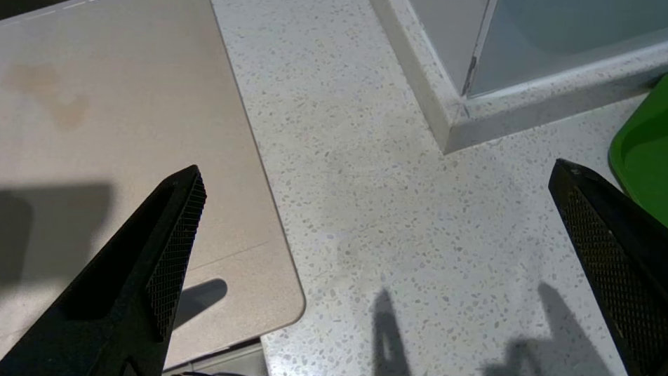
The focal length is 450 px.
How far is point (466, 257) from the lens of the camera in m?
0.321

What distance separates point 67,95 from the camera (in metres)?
0.408

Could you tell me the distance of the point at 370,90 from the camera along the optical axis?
0.391m

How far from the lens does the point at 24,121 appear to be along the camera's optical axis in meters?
0.398

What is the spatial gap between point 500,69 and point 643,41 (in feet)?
0.398

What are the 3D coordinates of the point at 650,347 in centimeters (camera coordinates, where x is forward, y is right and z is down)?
(7.9, 5.6, 2.8)

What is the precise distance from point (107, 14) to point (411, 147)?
33.2 cm

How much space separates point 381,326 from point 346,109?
0.590ft

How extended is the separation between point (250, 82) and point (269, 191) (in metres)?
0.111

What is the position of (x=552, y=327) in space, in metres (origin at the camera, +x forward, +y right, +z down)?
(0.297, 0.145, 0.092)

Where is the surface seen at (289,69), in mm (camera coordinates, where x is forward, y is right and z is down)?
(407, -41, -107)

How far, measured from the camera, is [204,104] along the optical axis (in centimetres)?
39.3

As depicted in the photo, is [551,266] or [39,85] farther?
[39,85]

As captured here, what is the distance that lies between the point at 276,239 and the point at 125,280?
0.253m

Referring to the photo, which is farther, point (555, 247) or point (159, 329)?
point (555, 247)

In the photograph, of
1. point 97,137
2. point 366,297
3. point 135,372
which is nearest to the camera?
point 135,372

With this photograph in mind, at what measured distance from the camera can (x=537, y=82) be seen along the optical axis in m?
0.337

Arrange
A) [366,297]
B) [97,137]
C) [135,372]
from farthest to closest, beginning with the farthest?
1. [97,137]
2. [366,297]
3. [135,372]

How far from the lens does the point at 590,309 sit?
30.0 centimetres

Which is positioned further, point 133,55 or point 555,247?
point 133,55

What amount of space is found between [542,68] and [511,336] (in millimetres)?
190

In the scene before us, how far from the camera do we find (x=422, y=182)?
1.145 ft

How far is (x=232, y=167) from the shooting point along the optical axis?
364mm
